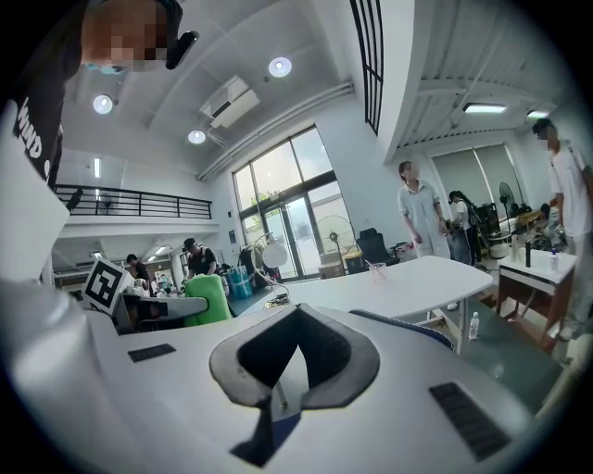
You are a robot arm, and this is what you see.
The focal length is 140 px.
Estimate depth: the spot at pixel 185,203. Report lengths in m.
4.11 meters
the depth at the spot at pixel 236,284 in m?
3.56 meters
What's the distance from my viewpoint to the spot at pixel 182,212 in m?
3.96 meters
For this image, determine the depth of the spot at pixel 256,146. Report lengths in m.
4.07 meters
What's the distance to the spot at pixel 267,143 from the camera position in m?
3.95 meters
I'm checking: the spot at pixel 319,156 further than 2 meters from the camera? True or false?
true
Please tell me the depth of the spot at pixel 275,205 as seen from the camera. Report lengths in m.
4.20 meters
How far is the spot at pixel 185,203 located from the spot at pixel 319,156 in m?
4.69 meters
